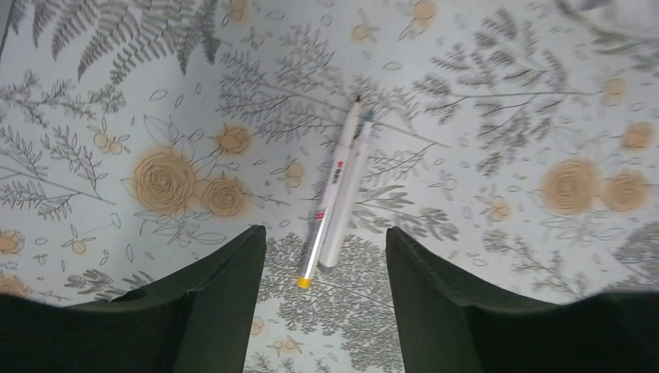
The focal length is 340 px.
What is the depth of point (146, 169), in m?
0.223
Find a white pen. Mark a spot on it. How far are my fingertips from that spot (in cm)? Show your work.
Where the fingertips would meet: pixel (325, 233), depth ≈ 14.9 cm
White pen: pixel (321, 219), depth ≈ 23.0 cm
Forward = object depth - fingertip depth = 23.0 - 14.9 = 8.1 cm
Right of the fingertips ≈ -0.4 cm
Down from the fingertips ≈ 0.1 cm
Distance = √(forward² + right² + down²) = √(8.1² + (-0.4)² + 0.1²) = 8.1 cm
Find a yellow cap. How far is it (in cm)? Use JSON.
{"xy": [303, 281], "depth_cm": 23.6}
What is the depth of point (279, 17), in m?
0.209
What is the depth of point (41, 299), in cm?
23.7
